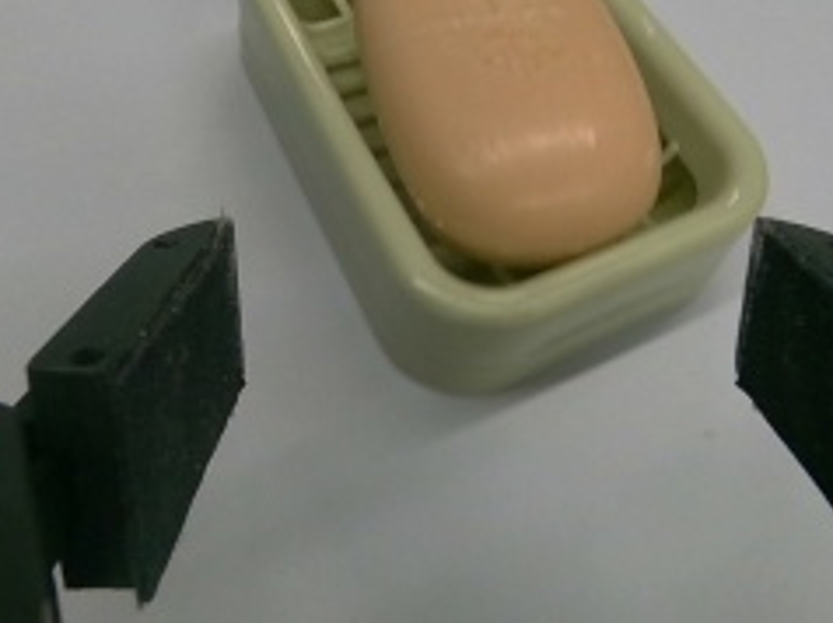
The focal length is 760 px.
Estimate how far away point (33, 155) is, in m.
0.183
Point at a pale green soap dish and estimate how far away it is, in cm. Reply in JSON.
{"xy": [477, 323], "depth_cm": 13.7}
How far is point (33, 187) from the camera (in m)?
0.178
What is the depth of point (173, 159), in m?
0.186
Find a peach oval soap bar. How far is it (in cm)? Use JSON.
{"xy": [498, 64], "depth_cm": 15.6}
